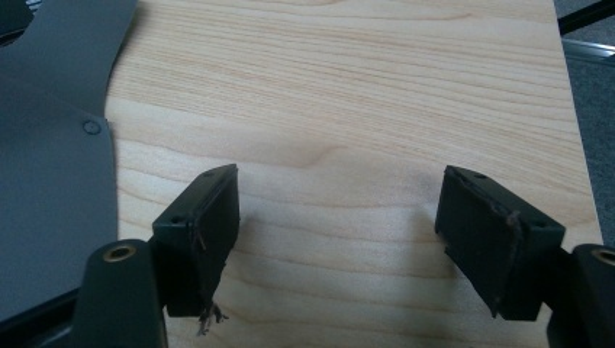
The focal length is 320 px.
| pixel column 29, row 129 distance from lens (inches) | 4.8 |
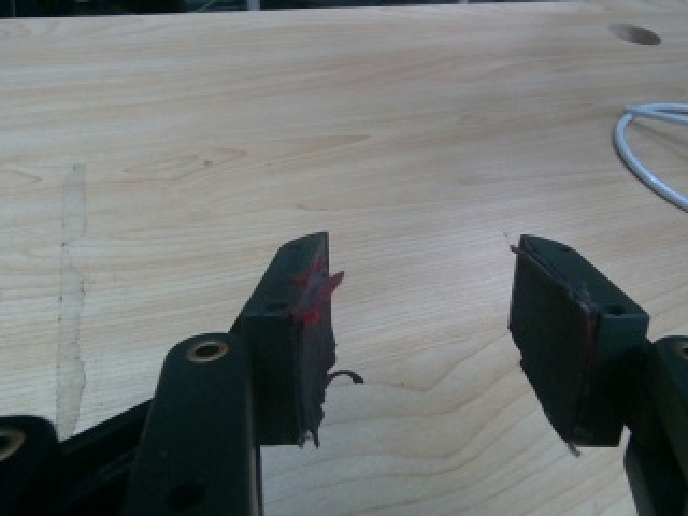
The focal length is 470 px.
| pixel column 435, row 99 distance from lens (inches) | 12.5 |
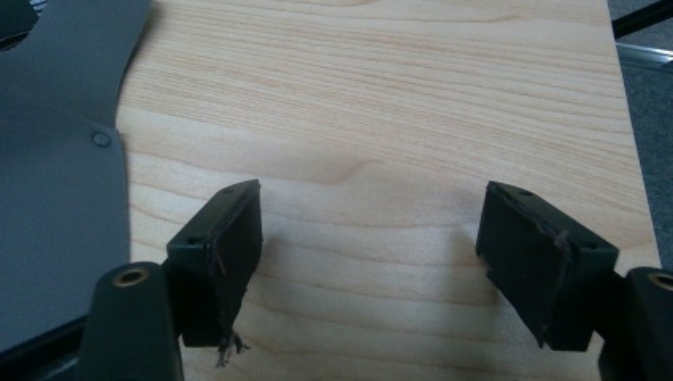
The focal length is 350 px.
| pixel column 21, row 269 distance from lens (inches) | 4.2 |
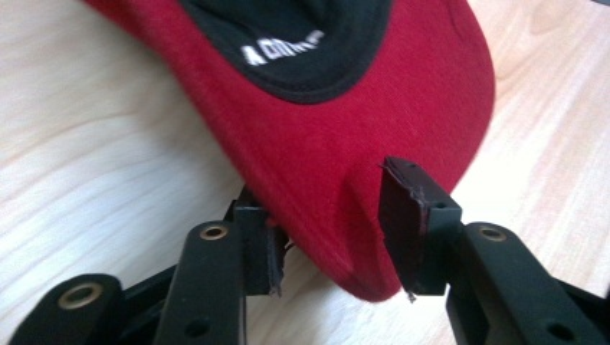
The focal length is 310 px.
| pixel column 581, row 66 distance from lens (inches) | 8.7 |
